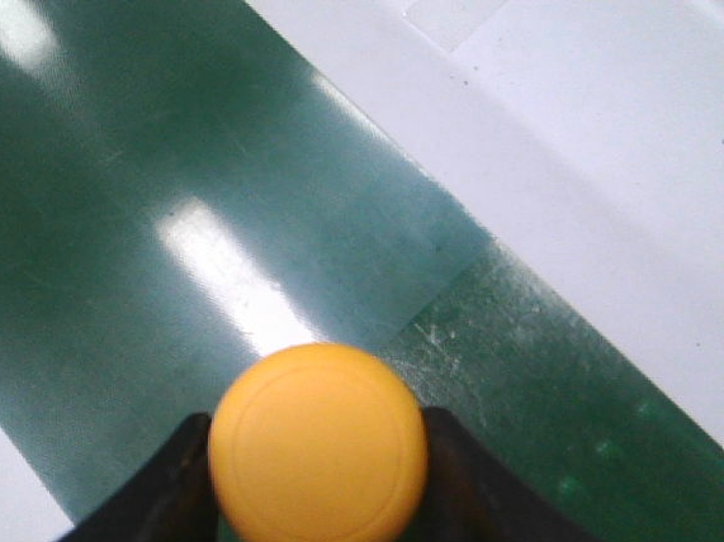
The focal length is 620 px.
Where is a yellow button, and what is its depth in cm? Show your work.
Position in the image: (320, 455)
Edges: (209, 458), (426, 458)
Size in the image = 426 − 209 = 217 px
Physical size ≈ 3.6 cm
Distance from the camera = focal length × physical size ÷ size in the image = 620 × 3.6 ÷ 217 = 10.3 cm
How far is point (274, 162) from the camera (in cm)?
20.5
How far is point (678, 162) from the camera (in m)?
0.268
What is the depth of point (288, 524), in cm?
9.8
